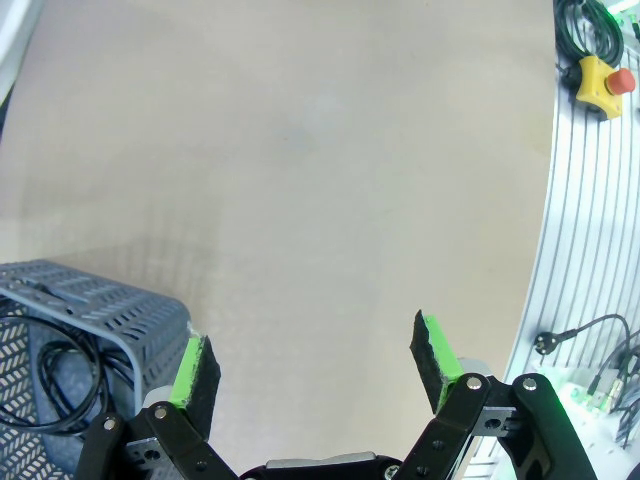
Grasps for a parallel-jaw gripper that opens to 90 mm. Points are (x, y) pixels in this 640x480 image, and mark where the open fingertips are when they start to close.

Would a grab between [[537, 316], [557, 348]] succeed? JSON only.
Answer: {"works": true}

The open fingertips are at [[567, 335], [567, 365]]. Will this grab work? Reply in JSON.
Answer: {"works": false, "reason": "finger_hits_object"}

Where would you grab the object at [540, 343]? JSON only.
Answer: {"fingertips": [[559, 313], [559, 349]]}

